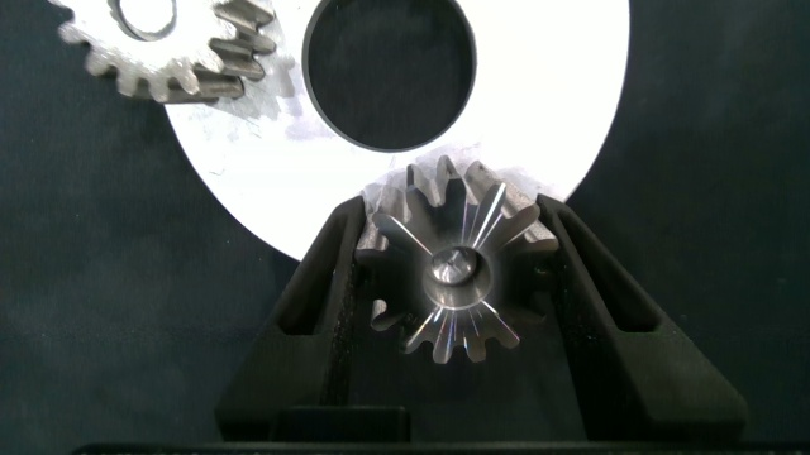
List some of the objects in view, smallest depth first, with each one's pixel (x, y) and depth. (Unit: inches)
metal spur gear: [442, 250], 3.8 in
white ring disc: [541, 106], 4.7 in

